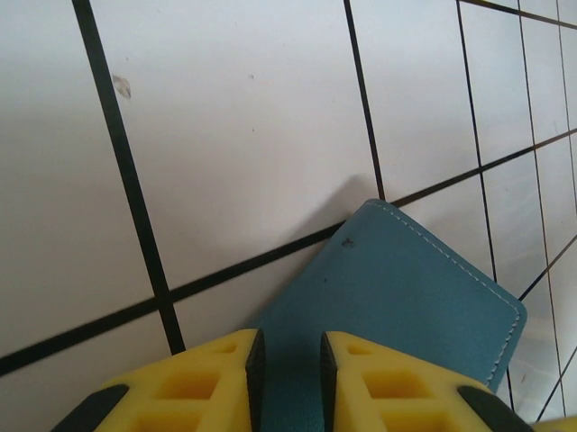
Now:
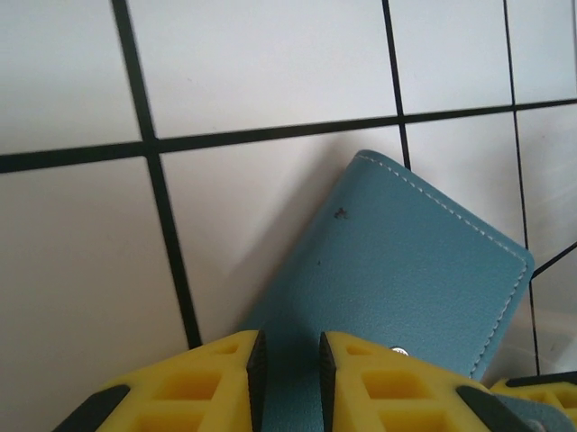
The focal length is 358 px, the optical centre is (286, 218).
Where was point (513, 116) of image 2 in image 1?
[480, 177]
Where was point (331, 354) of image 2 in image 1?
on the gripper
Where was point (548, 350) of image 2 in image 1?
[518, 378]
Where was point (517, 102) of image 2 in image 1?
[482, 163]
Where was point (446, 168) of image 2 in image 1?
hidden
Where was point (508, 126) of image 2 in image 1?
[477, 187]
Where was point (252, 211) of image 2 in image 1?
hidden
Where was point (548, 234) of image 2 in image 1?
[514, 274]
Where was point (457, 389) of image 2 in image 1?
on the gripper
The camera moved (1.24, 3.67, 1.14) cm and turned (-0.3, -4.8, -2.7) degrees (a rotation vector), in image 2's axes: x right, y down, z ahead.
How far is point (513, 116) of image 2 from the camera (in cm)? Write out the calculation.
In image 1: (480, 177)
Lens distortion: small
With the camera's turn undone = (480, 177) rotated by (0.3, 4.8, 2.7) degrees = (523, 183)
Parallax in y = 183 − 116 = 67 px
Pixels from centre = 183 − 218 = -35 px
Depth = (focal length × move down − pixels from centre × move ahead) ÷ parallax = (358 × 3.67 − (-35) × 1.14) ÷ 67 = (1313.86 − (-39.9)) ÷ 67 = 1353.76 ÷ 67 = 20.2 cm
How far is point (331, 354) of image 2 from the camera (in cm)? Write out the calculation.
In image 1: it moves with the camera, so can't triangulate
Estimated depth ≈ 7.7 cm
